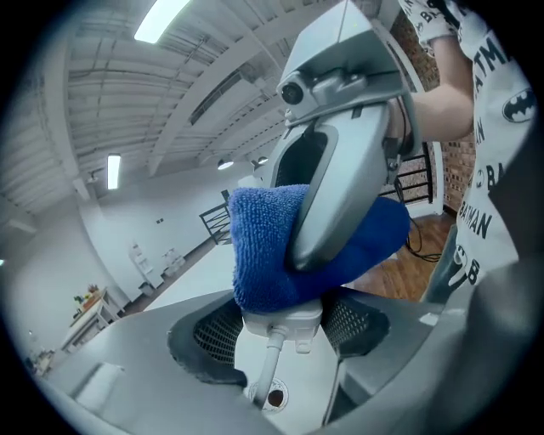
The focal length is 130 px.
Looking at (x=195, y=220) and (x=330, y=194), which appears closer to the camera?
(x=330, y=194)

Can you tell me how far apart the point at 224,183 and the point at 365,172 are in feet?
17.005

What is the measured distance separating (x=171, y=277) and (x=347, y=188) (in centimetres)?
385.0

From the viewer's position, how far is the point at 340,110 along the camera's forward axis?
7.8 cm

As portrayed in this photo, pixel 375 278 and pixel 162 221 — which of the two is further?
pixel 162 221

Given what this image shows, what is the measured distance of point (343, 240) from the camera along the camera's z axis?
0.241 ft

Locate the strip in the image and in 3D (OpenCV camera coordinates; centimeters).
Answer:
[280,328], at (0.3, 5.5, 5.2)

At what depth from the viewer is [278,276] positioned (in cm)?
7.7

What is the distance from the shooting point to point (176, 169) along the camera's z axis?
10.887 ft

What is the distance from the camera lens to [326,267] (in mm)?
86

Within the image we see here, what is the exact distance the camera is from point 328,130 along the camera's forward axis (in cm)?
8.4

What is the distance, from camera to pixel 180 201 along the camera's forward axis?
3372mm

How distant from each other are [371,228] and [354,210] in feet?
0.152

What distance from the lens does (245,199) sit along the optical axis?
0.226 feet

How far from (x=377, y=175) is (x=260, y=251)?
8.5cm

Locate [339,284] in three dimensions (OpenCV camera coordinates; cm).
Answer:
(5.5, 5.6, 9.6)

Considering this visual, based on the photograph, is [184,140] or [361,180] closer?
[361,180]

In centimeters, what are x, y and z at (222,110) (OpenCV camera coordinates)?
(-103.0, -214.2, 196.5)

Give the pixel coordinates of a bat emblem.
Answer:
(517,106)
